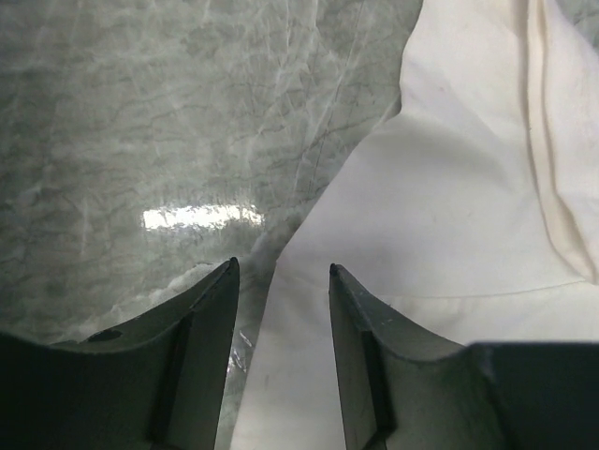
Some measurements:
Q: What's the camera depth reading for point (202, 286)?
A: 4 inches
Q: What's the camera depth reading for point (417, 173)?
A: 7 inches
Q: What is the true 3D distance from point (202, 286) to point (417, 173)?
A: 4 inches
